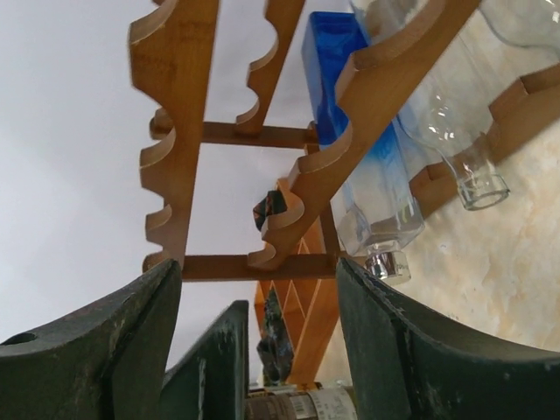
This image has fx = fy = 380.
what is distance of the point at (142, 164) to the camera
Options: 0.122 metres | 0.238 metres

0.238 metres

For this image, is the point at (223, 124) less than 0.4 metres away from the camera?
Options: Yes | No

No

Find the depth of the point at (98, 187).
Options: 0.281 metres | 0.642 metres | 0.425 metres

0.642 metres

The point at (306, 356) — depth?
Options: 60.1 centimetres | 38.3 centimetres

60.1 centimetres

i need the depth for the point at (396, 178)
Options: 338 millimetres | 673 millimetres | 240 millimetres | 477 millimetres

338 millimetres

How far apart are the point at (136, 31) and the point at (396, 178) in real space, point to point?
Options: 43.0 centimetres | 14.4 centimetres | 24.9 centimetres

24.9 centimetres

